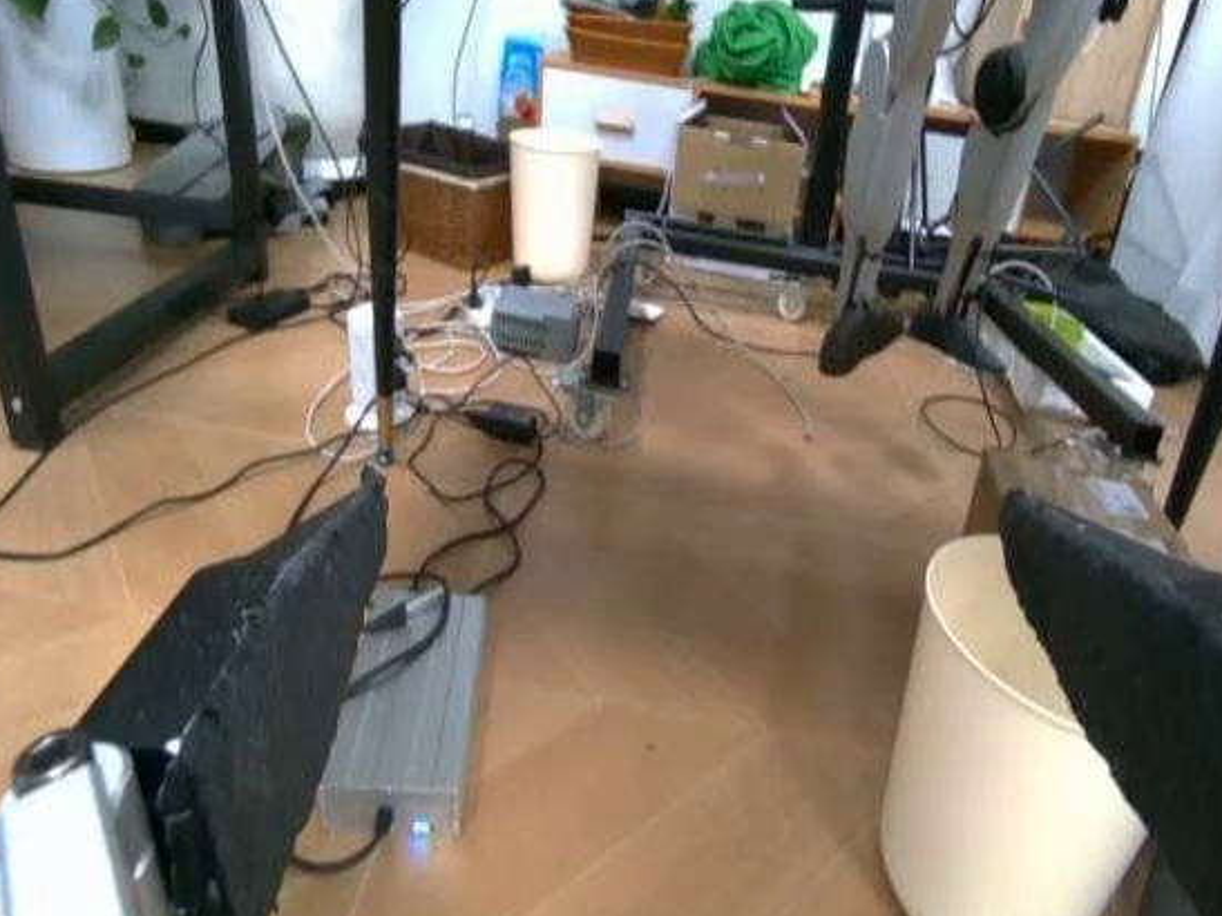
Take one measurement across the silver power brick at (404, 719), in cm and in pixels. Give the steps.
Real size: about 23.1 cm
Opposite edges: (390, 807), (426, 591)
Size in the image = sqrt((426 - 390)^2 + (807 - 591)^2) = 219 px
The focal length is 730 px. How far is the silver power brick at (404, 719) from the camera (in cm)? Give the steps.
Depth = focal length * real size / size in the image = 730 * 23.1 / 219 = 77.0 cm
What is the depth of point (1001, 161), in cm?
118.1
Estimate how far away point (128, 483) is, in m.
1.102
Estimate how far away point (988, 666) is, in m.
0.734
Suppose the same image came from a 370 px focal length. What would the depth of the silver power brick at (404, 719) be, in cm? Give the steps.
Depth = focal length * real size / size in the image = 370 * 23.1 / 219 = 39.0 cm
